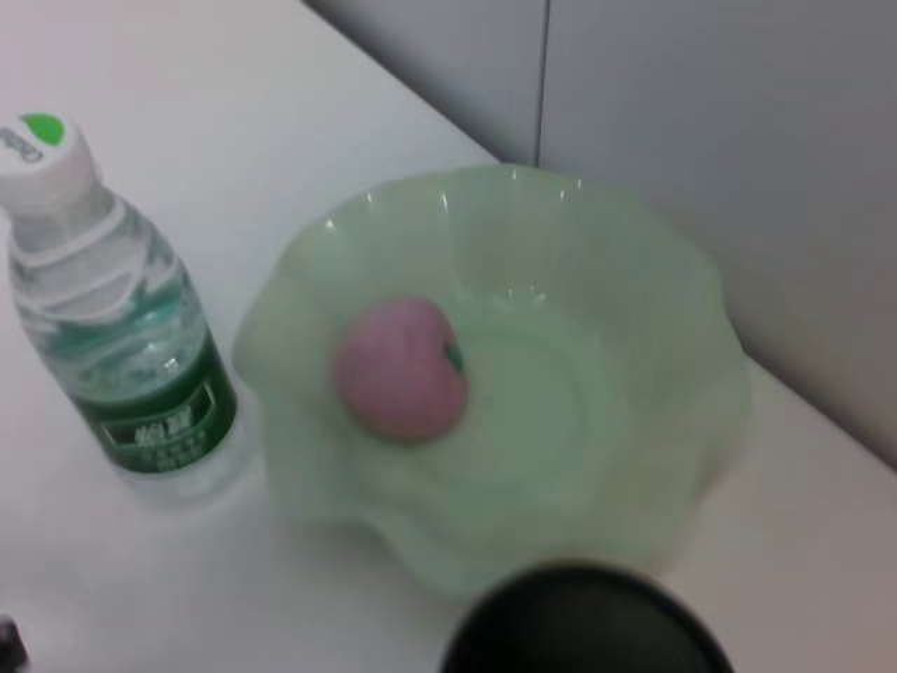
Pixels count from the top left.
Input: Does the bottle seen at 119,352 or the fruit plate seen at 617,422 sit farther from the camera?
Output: fruit plate
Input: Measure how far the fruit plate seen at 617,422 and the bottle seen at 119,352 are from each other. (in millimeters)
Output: 220
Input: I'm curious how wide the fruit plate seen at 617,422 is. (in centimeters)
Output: 21.9
